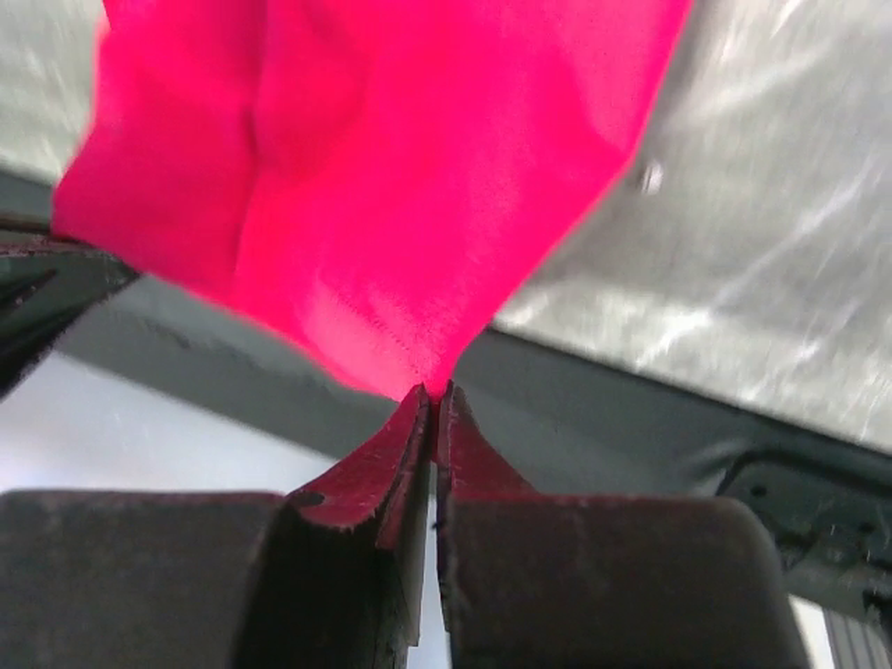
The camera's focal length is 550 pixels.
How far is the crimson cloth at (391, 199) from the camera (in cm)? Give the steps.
Real span ≈ 18.1 cm
Endpoints: (56, 199), (598, 199)
Apparent span = 598 - 56 = 542 px
Depth = focal length * real span / apparent span = 550 * 18.1 / 542 = 18.4 cm
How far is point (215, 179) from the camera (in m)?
0.192
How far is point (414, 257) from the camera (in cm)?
18.0
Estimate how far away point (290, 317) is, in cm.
20.4
